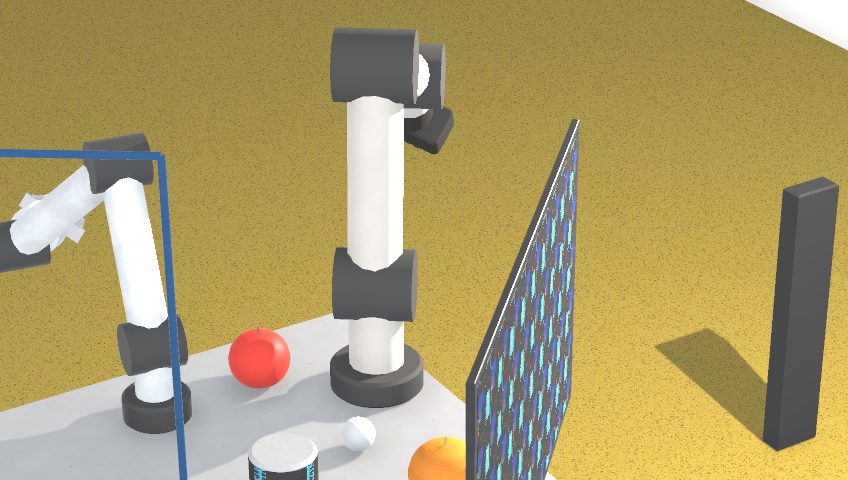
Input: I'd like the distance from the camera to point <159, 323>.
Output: 7.9 ft.
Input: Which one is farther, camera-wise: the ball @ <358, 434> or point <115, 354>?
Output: Point <115, 354>.
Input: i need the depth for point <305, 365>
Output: 8.5 ft.
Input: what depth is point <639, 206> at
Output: 16.7 ft.
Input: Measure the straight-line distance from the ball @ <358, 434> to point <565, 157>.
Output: 1.5 ft.
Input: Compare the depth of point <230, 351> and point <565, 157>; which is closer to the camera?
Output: Point <565, 157>.
